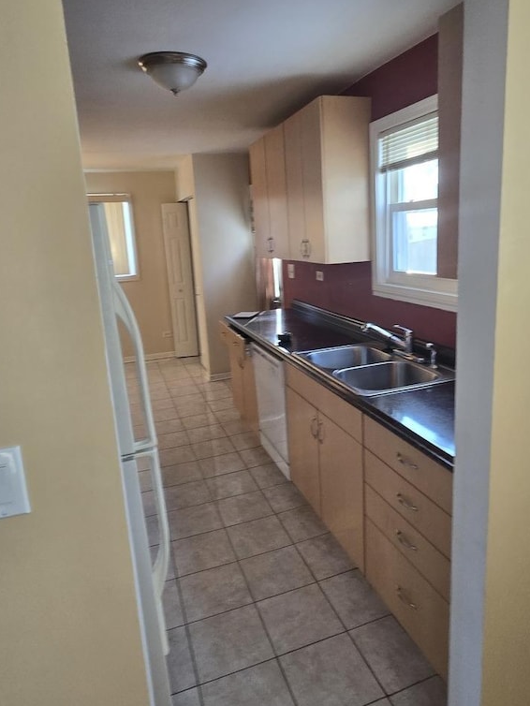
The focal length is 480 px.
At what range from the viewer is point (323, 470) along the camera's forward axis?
243 centimetres

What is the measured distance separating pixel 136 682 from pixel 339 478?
1423 millimetres

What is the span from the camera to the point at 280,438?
3062mm

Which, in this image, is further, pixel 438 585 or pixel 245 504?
pixel 245 504

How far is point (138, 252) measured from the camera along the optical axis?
6.14 metres

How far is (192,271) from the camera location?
20.3ft

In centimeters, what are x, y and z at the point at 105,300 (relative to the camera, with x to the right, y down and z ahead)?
(-36, -12, 110)

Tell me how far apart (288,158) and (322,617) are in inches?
105

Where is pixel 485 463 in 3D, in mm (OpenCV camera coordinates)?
(509, 255, 1096)

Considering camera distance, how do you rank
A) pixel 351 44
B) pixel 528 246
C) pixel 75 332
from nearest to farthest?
pixel 75 332, pixel 528 246, pixel 351 44

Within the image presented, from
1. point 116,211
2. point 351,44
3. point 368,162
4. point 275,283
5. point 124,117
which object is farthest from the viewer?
point 116,211

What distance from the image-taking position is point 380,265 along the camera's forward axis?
2.82m

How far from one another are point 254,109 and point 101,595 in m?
3.08

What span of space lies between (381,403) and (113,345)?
114 cm

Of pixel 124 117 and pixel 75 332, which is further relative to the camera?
pixel 124 117

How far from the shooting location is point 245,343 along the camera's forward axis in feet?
11.5

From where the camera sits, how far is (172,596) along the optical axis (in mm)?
2231

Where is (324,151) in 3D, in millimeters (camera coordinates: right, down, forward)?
(339, -1150, 2667)

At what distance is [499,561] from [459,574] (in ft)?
0.44

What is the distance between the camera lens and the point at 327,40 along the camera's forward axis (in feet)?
6.82

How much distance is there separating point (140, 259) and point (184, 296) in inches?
28.7

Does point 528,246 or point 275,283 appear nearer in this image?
point 528,246

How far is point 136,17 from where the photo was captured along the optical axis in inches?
70.9
